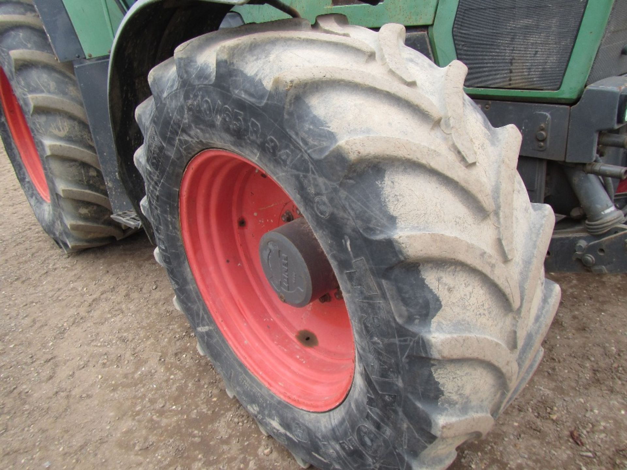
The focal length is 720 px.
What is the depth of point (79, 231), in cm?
329.2
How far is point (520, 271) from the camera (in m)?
1.685
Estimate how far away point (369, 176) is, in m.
1.612
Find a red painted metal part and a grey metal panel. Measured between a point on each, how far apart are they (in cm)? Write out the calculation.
Red painted metal part: pixel (248, 294), depth ~ 242.5 cm
Grey metal panel: pixel (102, 125), depth ~ 283.5 cm
Difference in the image plane ~ 88.4 cm
Depth difference = 283.5 - 242.5 = 41.0 cm
Distance = sqrt(difference in the image plane**2 + depth difference**2) = sqrt(88.4**2 + 41.0**2) = 97.4 cm
